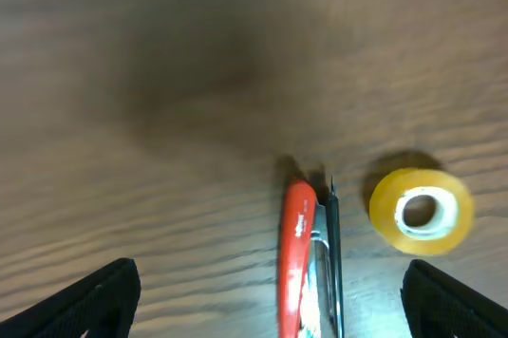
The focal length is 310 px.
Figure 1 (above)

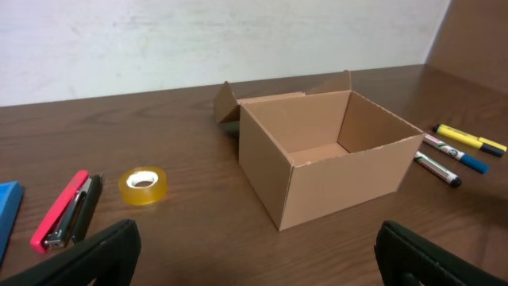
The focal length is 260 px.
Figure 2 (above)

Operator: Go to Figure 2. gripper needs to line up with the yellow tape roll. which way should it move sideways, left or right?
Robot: left
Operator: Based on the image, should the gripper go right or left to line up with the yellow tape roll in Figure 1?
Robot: right
